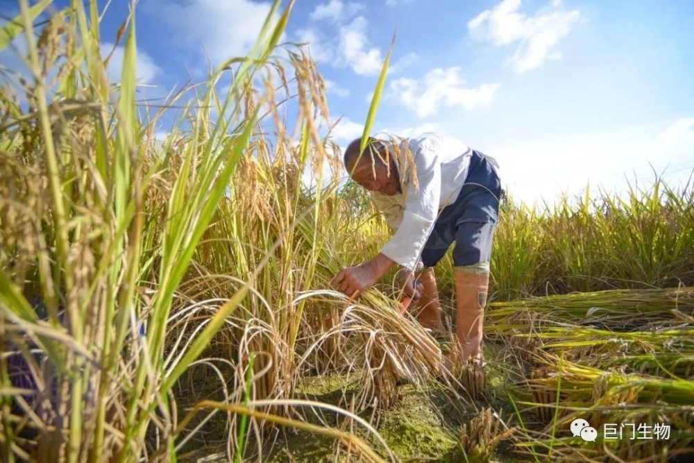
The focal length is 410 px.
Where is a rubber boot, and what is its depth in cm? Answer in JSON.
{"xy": [471, 308], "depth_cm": 165.0}
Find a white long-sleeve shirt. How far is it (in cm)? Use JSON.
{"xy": [422, 199], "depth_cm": 150.0}
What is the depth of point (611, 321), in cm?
178.8
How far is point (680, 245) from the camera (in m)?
2.118
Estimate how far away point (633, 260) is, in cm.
221.5
